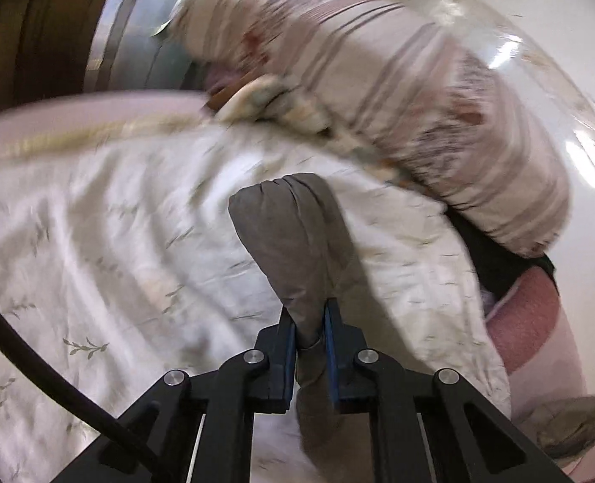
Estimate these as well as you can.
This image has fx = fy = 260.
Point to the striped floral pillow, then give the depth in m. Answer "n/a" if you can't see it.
<398, 95>, 0.272 m

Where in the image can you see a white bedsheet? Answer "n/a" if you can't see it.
<101, 231>

